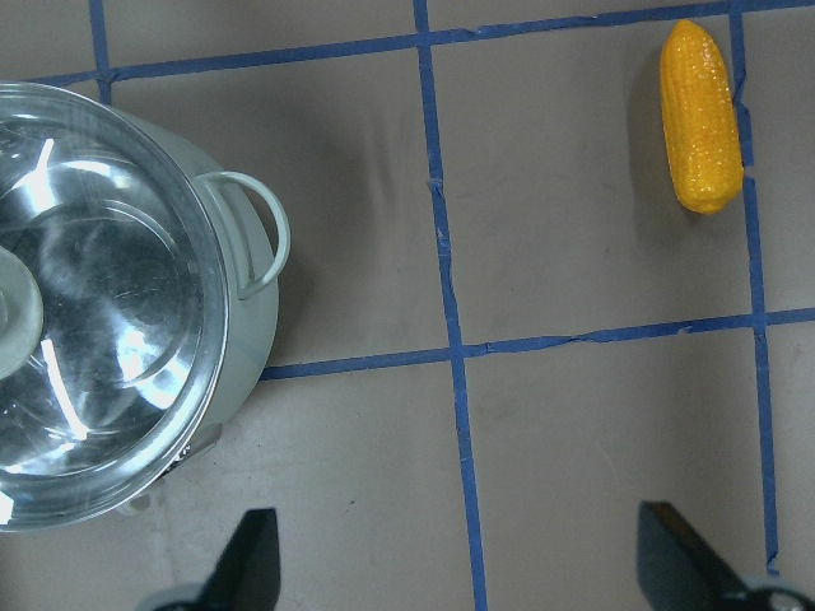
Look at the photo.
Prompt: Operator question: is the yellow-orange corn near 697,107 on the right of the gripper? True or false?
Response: True.

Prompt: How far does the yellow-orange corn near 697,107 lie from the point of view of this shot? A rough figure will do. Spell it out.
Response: Forty-one centimetres.

